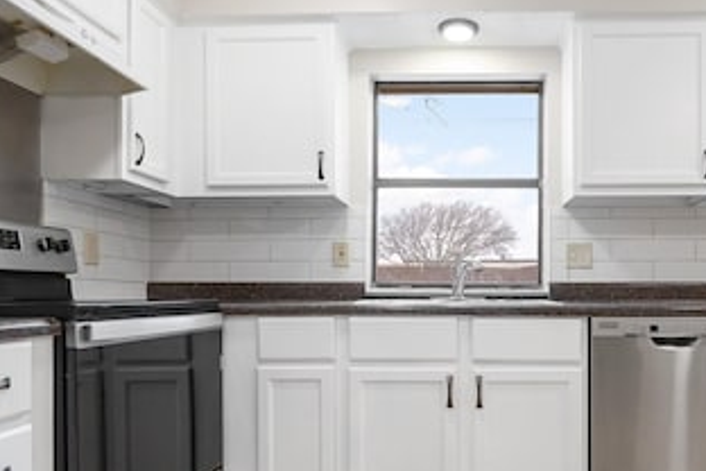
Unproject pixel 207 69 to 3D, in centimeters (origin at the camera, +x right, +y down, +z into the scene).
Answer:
(-58, -68, 312)

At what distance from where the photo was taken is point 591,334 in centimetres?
251

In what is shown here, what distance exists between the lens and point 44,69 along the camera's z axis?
105 inches

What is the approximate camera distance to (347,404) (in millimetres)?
2653

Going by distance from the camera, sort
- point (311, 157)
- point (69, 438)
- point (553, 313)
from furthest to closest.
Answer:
point (311, 157) > point (553, 313) > point (69, 438)

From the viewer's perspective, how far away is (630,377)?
2.45m

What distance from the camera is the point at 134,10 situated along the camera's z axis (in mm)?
2778

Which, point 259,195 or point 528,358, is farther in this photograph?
point 259,195

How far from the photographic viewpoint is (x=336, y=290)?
10.9 ft

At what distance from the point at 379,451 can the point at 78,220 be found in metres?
1.43

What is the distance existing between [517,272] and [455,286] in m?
0.35

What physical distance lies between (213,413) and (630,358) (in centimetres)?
153

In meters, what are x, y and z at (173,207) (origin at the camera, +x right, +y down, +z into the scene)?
(-0.80, -0.12, 3.42)

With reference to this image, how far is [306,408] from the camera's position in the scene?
8.80 ft

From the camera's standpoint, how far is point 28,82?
2.60m

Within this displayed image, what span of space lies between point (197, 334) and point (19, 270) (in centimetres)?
57

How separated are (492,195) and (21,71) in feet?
6.43

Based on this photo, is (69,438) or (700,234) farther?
(700,234)

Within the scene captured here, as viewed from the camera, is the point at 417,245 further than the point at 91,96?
Yes

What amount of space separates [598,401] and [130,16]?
2187 millimetres

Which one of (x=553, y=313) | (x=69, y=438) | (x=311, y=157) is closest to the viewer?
(x=69, y=438)

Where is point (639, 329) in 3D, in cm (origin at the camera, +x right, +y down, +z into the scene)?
(105, 34, 247)

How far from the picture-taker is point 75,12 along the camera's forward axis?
2.37m
